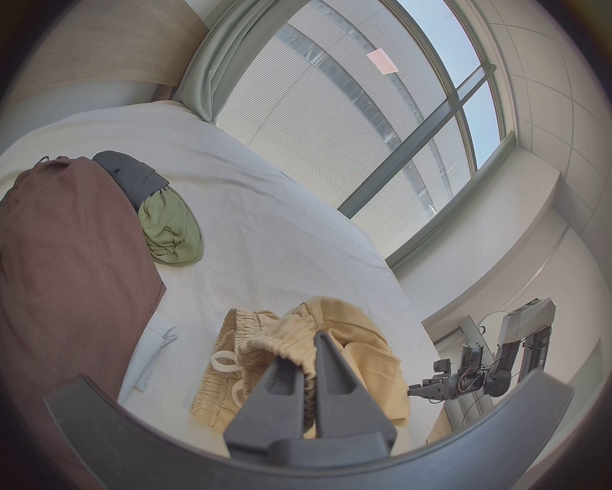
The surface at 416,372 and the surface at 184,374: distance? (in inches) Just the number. 26.8
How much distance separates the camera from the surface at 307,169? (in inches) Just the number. 48.9
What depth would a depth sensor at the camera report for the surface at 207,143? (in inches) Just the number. 20.5
